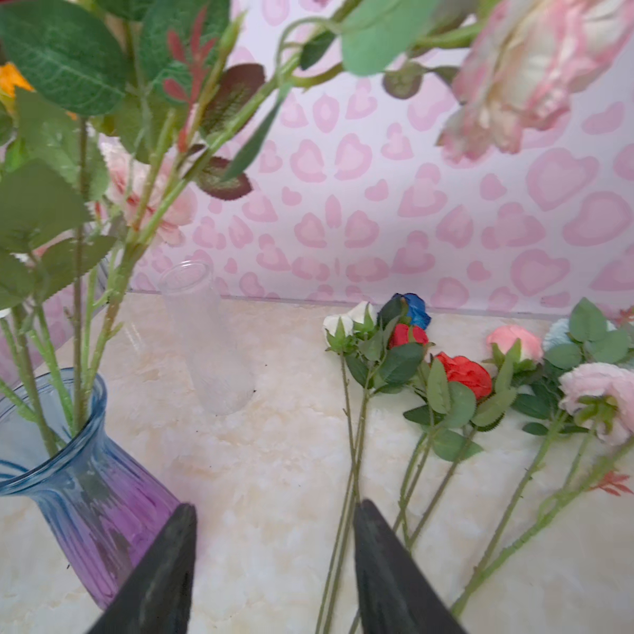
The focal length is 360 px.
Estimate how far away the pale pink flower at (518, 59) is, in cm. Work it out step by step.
Physical span ≈ 3.3 cm
Opposite edges: (480, 33), (569, 95)
Apparent span = √((569 − 480)² + (95 − 33)²) = 108 px
Distance from the camera = focal length × physical span / apparent span = 360 × 3.3 / 108 = 11.0 cm
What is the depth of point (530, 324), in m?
0.534
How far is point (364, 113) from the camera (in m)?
0.505
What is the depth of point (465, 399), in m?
0.404
